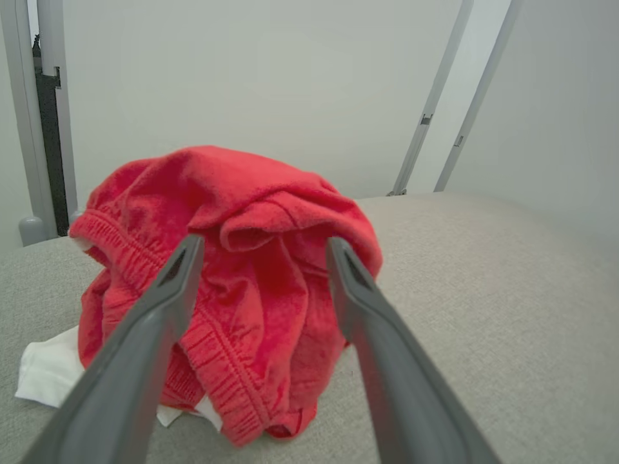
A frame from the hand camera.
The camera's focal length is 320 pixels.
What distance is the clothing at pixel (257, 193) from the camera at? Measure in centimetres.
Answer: Approximately 12.2 cm.
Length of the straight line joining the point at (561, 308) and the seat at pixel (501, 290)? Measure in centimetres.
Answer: The distance is about 7.3 cm.
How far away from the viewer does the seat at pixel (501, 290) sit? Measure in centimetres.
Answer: The seat at pixel (501, 290) sits about 39.4 cm away.
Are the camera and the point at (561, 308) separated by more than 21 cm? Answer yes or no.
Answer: yes
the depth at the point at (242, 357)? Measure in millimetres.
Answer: Depth: 122 mm.
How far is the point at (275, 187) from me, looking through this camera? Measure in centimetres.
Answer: I'd say 12.7 cm.
